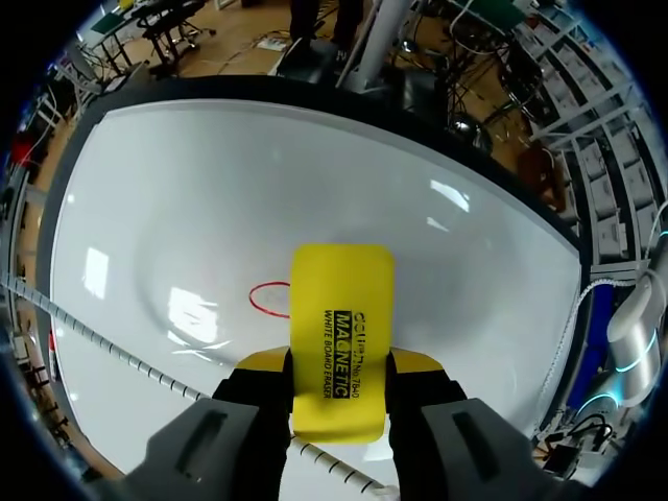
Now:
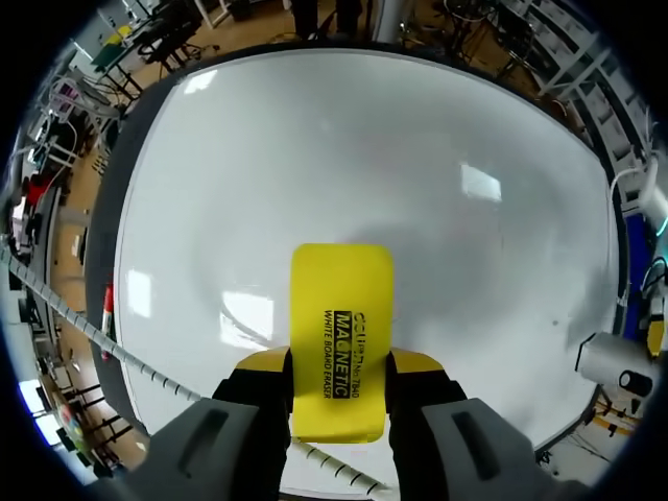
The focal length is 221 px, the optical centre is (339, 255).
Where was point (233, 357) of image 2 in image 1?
[133, 427]
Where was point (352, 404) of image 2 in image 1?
moved
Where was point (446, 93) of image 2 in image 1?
[356, 197]
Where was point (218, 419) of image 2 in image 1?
on the gripper
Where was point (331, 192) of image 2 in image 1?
[173, 345]
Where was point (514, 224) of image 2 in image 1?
hidden
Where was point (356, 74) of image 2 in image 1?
[229, 161]
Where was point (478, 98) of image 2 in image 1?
[415, 201]
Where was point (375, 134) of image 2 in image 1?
[218, 281]
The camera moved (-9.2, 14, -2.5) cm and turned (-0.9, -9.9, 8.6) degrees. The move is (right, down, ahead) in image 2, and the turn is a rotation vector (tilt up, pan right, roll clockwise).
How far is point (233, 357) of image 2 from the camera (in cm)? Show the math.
Match in image 1: (133, 427)
Lens distortion: too large to triangulate
Depth by eye ≈ 16.6 cm
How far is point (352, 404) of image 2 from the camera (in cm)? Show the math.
Match in image 1: it moved, so can't triangulate
Depth by eye ≈ 8.5 cm
